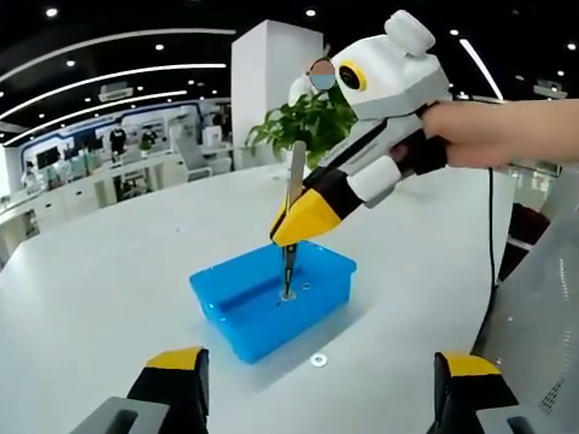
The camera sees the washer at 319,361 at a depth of 21.9 centimetres.
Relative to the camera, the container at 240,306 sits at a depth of 30.2 centimetres.
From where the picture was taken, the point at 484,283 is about 28.7 centimetres away.
